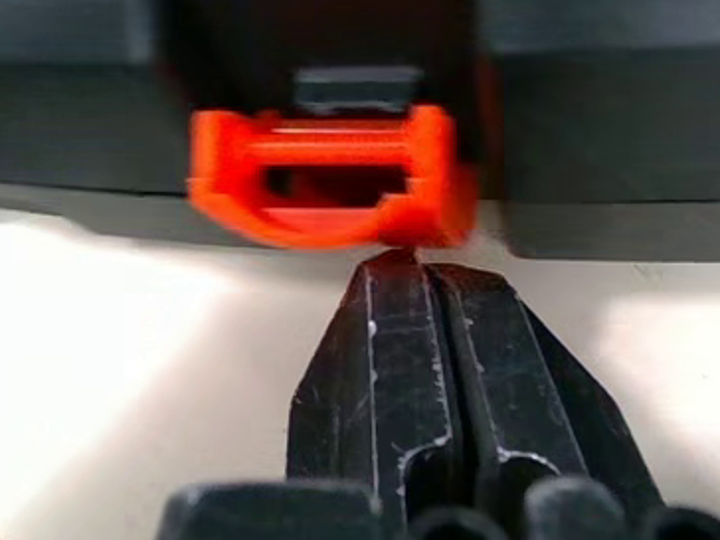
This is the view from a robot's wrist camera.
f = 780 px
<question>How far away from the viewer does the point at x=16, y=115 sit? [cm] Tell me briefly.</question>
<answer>Roughly 9.1 cm from the viewpoint.</answer>
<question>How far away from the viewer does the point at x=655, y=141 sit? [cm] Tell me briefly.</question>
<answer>Roughly 7.5 cm from the viewpoint.</answer>
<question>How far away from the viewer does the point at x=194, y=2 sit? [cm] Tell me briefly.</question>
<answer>Roughly 7.9 cm from the viewpoint.</answer>
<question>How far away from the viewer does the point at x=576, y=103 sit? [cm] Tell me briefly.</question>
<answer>Roughly 7.1 cm from the viewpoint.</answer>
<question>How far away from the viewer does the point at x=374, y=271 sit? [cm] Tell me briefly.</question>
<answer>Roughly 9.8 cm from the viewpoint.</answer>
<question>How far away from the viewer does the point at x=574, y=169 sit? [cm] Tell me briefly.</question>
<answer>Roughly 8.2 cm from the viewpoint.</answer>
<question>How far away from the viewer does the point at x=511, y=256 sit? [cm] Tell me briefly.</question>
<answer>Depth: 11.9 cm.</answer>
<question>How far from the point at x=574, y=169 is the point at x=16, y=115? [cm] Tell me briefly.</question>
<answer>approx 6.3 cm</answer>
